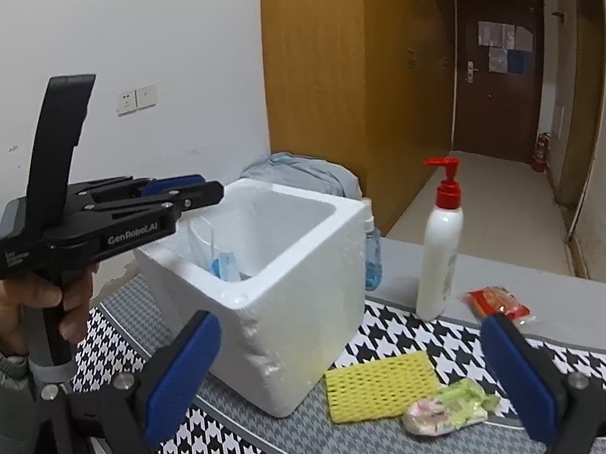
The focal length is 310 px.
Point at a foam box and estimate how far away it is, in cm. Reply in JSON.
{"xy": [298, 284], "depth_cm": 22.8}
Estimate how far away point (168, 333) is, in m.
0.35
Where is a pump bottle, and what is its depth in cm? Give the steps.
Location: (438, 258)
Edges: (423, 238), (459, 240)
Apparent size = √((459 − 423)² + (240 − 238)²) = 36 px
True size ≈ 4.0 cm
Distance from the camera = focal length × true size ÷ apparent size = 310 × 4.0 ÷ 36 = 34.4 cm
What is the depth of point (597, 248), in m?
1.28
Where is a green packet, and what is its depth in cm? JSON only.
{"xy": [445, 405], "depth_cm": 23.7}
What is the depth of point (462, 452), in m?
0.22
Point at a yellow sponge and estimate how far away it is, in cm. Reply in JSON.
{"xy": [383, 386], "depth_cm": 27.8}
